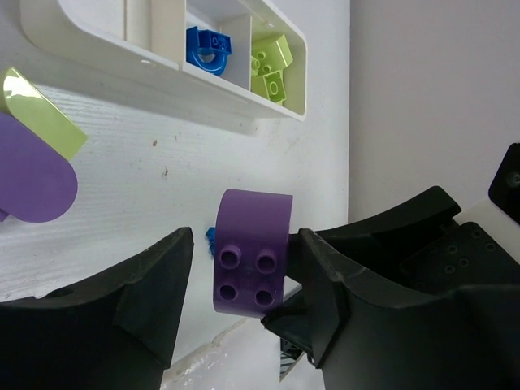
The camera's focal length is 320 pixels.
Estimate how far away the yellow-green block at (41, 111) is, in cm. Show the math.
True size ~ 1.8 cm
Edges: (27, 127), (51, 101)
Size in the image = sqrt((51 - 27)**2 + (127 - 101)**2) = 35 px
Distance from the camera = focal length * true size / size in the image = 320 * 1.8 / 35 = 16.5 cm
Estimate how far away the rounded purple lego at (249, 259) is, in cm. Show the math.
True size ~ 5.7 cm
Edges: (244, 315), (256, 192)
Size in the image = sqrt((256 - 244)**2 + (315 - 192)**2) = 124 px
Distance from the camera = focal length * true size / size in the image = 320 * 5.7 / 124 = 14.7 cm
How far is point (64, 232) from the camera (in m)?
0.202
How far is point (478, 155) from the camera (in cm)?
64.1
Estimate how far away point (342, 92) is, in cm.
68.1
